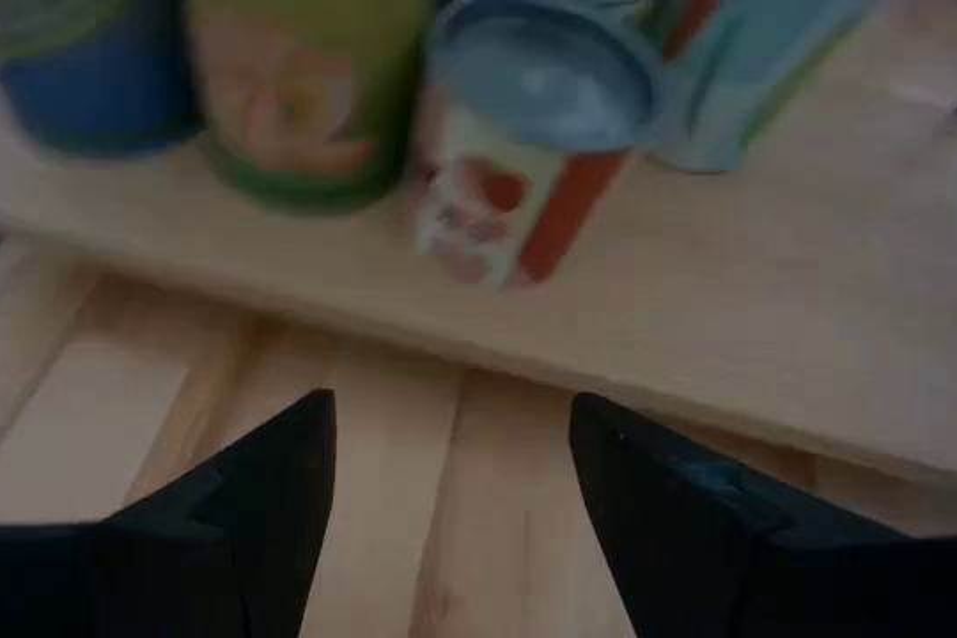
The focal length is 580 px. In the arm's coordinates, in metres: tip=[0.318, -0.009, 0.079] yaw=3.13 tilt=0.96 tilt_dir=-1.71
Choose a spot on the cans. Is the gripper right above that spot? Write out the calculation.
Cans: pixel (523, 144)
Where the gripper would land: (397, 539)
Gap right in the image ≈ 0.015 m
Gap up in the image ≈ 0.069 m
Image right, in the arm's axes = (cos(yaw), sin(yaw)) = (cos(3.13), sin(3.13)) = (-1.000, 0.012)
Image up, in the arm's axes = (-sin(yaw), cos(yaw)) = (-0.012, -1.000)
Move = gap right × image right + gap up × image up = 0.015 × (-1.000, 0.012) + 0.069 × (-0.012, -1.000) = (-0.016, -0.069) m
Goal = tip + move = (0.318, -0.009) + (-0.016, -0.069) = (0.302, -0.078) m
Length of the move = √((-0.016)² + (-0.069)²) = 0.071 m
Lined up (within 0.02 m)? 0.071 ≥ 0.02, so no
